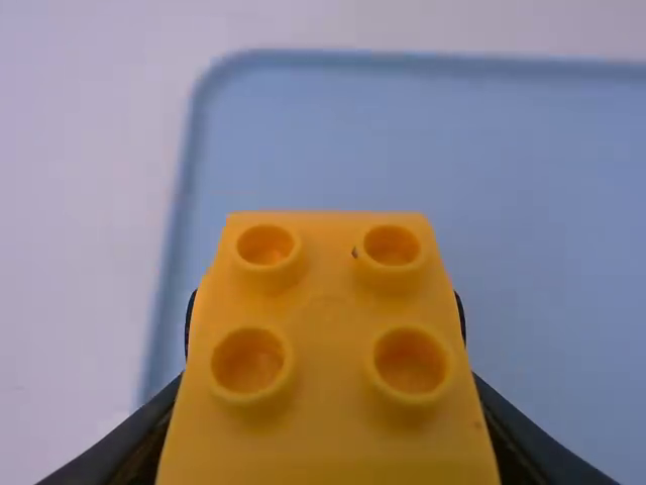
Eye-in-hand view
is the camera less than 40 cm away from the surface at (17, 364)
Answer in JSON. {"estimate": true}
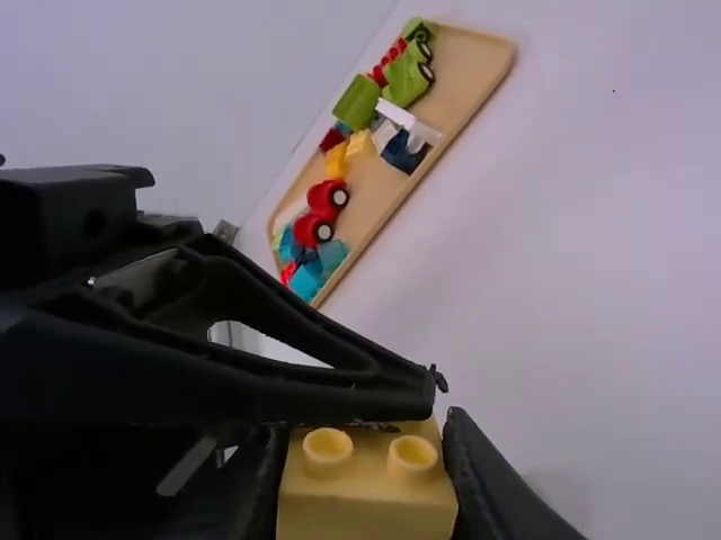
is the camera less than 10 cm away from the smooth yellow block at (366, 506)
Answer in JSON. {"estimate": true}
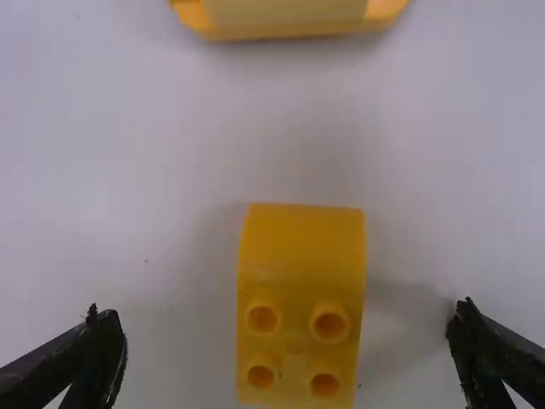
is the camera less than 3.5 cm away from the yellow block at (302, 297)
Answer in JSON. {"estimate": false}
